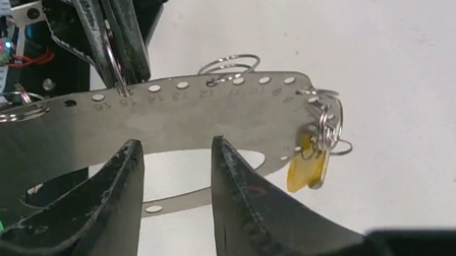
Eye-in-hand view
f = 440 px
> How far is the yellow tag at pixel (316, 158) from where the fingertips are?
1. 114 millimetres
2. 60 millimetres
2
